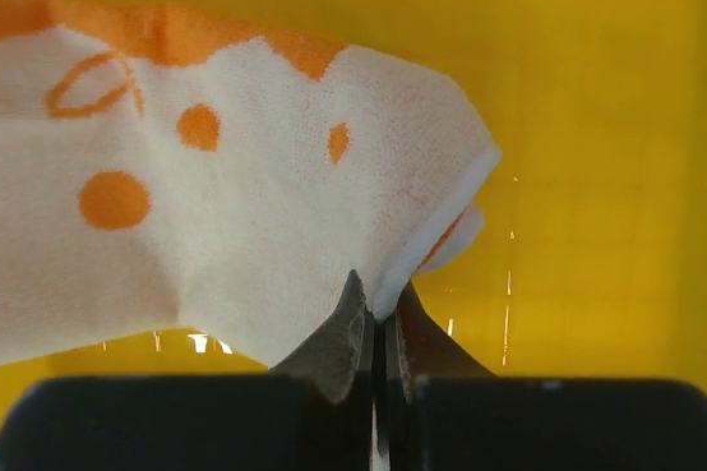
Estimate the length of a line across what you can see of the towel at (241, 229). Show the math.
Actual span ≈ 11.8 cm
Endpoints: (241, 19), (241, 351)
Span in the image = 351 − 19 = 332 px
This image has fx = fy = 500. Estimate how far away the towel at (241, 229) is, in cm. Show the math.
Depth = focal length × actual span ÷ span in the image = 500 × 11.8 ÷ 332 = 17.8 cm
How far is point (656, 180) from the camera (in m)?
0.214
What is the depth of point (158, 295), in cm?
19.3
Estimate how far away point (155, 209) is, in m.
0.191
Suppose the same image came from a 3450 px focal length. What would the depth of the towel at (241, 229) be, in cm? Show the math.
Depth = focal length × actual span ÷ span in the image = 3450 × 11.8 ÷ 332 = 122.6 cm
